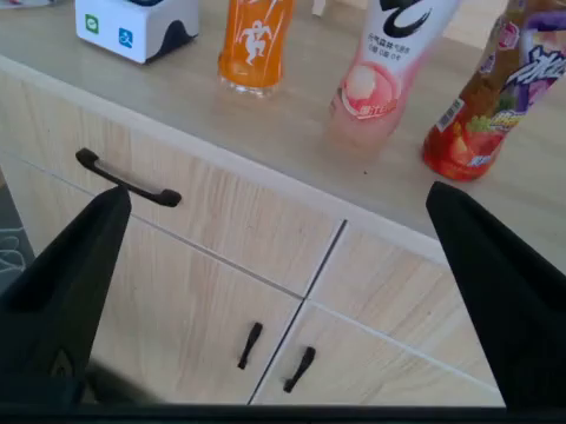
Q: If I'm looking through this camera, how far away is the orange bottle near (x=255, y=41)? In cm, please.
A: Around 35.6 centimetres.
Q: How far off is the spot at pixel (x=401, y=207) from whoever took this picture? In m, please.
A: Around 0.344 metres.
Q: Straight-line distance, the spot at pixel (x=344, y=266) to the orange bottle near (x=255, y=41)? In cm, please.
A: Around 23.3 centimetres.
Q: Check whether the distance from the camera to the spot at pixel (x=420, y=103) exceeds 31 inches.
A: Nope.
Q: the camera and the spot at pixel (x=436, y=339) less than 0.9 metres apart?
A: Yep.
